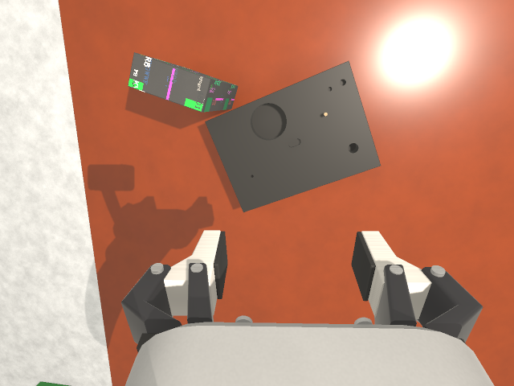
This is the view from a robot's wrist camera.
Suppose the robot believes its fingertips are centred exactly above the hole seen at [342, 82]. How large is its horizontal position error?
4.2 inches

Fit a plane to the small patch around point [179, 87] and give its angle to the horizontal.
0°

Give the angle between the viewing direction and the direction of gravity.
18°

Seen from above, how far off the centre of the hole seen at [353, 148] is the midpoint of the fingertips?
3.0 inches

